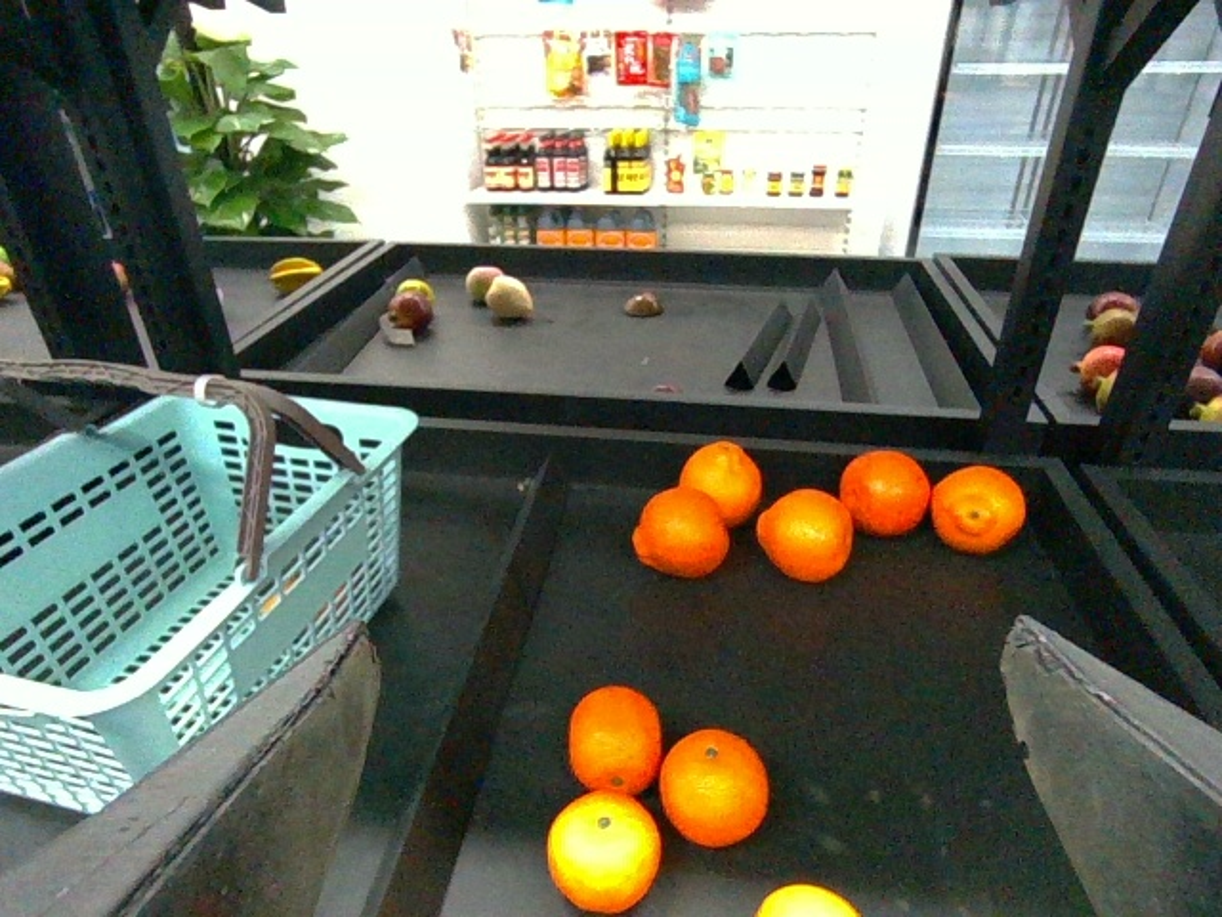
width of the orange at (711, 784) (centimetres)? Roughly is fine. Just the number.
8
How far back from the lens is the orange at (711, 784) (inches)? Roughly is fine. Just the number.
21
